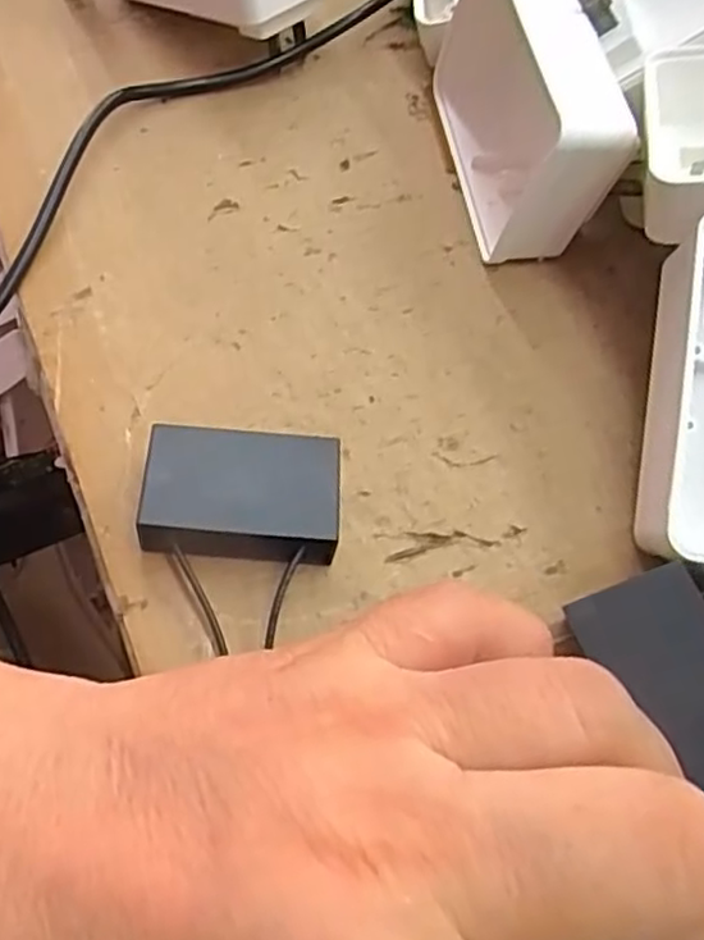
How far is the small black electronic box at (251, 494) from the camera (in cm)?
20.7
